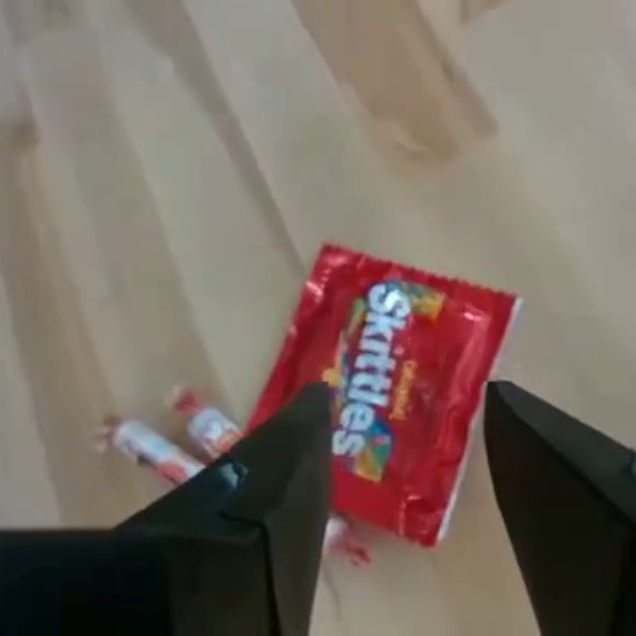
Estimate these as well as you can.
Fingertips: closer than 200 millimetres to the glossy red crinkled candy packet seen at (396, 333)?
Yes.
